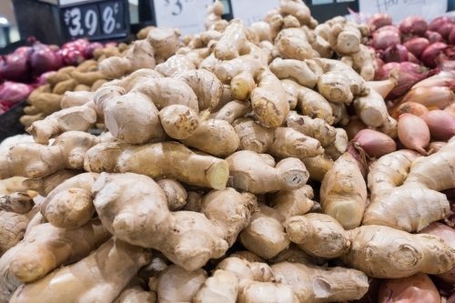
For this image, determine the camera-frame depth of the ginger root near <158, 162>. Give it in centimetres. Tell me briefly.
It's roughly 42.8 cm from the lens.
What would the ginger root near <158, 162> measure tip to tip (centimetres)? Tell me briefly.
Roughly 11.5 cm at its longest.
